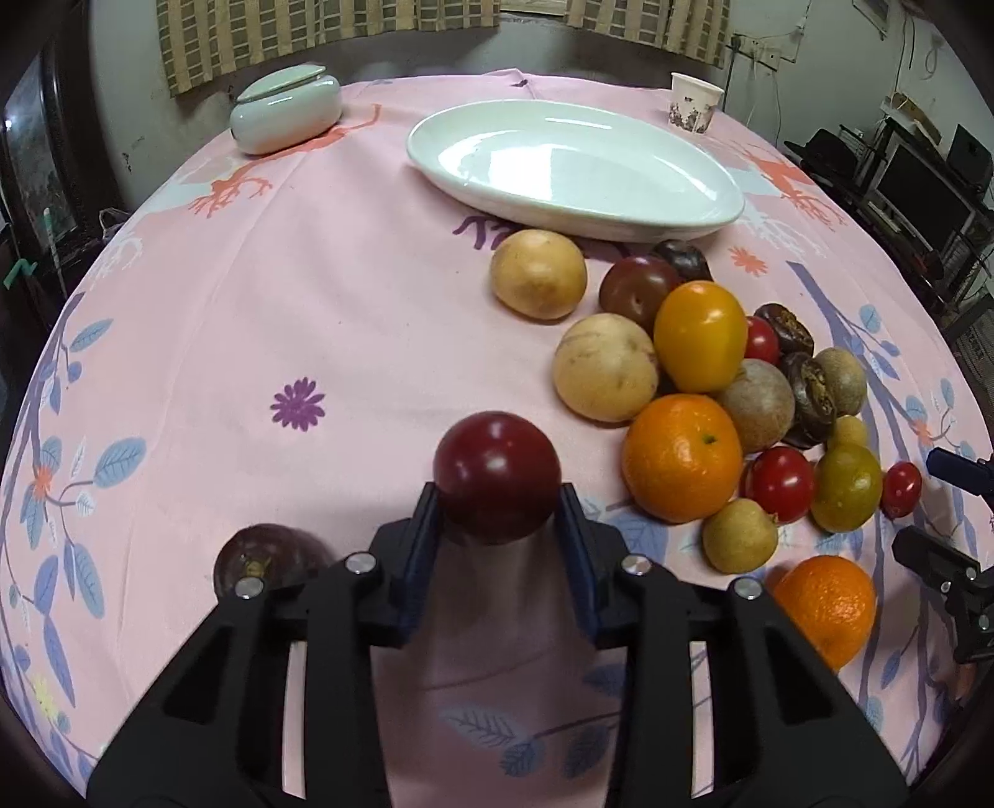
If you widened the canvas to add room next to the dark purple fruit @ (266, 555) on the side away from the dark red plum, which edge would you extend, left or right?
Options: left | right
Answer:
left
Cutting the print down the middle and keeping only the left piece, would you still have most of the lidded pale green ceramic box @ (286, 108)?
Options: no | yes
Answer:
yes
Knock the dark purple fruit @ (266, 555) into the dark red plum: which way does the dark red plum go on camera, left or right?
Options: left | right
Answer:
right
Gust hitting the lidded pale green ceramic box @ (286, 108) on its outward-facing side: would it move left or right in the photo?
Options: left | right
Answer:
right
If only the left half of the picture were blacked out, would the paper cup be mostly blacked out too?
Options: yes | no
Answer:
no
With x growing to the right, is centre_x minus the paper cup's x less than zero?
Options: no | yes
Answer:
yes
